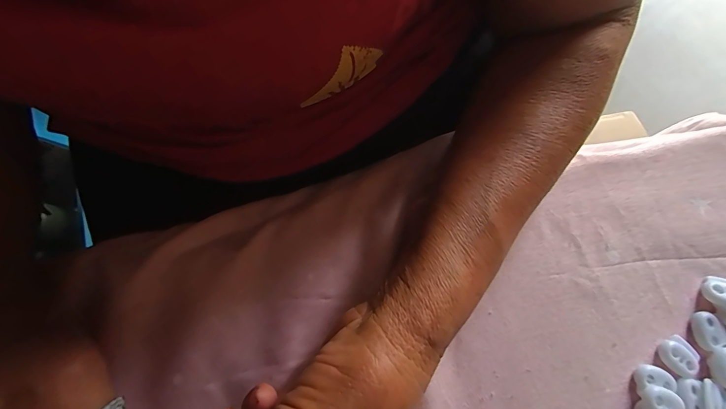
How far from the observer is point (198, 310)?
200 millimetres

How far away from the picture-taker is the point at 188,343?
19.6cm

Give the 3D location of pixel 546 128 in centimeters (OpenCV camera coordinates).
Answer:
(9.4, -3.9, 17.8)

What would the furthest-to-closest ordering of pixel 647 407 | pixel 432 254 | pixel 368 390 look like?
1. pixel 647 407
2. pixel 432 254
3. pixel 368 390

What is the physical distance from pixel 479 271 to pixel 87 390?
6.84 inches

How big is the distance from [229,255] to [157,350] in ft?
0.21

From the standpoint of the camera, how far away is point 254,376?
0.642ft

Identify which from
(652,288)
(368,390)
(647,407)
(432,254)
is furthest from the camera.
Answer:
(652,288)

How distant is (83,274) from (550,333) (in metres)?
0.28

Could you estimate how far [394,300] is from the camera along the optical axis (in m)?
0.16

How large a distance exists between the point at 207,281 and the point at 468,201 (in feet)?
0.51

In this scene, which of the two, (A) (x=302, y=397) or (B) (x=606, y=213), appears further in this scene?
(B) (x=606, y=213)

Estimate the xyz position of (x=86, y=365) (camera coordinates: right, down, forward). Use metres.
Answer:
(-0.117, 0.068, 0.146)

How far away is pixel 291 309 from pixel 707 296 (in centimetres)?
25.3

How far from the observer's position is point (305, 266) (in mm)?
209

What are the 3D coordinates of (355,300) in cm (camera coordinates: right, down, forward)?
(-0.4, 5.7, 20.7)

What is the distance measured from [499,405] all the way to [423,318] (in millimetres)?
97

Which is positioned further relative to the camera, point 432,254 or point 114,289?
point 114,289

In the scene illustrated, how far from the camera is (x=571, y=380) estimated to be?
0.662 ft

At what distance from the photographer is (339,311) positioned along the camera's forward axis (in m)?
0.21

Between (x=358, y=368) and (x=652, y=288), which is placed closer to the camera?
(x=358, y=368)

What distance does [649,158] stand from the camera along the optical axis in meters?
0.23

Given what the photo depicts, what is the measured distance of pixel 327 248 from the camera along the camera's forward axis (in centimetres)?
21.2
